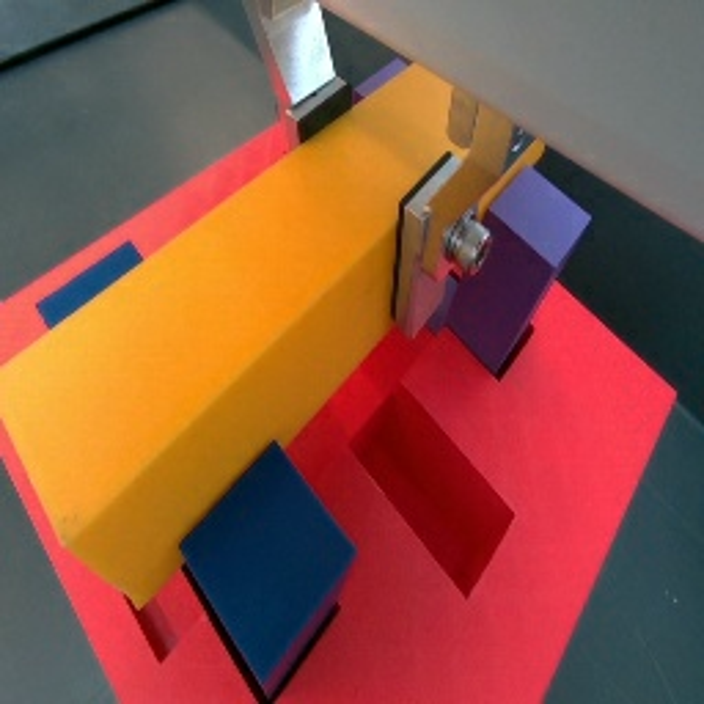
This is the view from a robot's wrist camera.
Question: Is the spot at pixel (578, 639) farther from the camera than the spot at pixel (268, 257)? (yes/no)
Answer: yes

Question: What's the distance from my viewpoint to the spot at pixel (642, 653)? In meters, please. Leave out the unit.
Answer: 0.205

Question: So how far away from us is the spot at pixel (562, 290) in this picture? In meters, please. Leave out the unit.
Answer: 0.222

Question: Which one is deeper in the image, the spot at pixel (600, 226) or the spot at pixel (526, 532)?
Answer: spot at pixel (600, 226)

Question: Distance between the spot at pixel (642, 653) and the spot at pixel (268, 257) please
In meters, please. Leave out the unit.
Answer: 0.229

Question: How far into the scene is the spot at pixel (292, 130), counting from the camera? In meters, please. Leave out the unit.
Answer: 0.125

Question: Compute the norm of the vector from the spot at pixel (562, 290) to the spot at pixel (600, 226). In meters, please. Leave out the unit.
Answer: 0.071

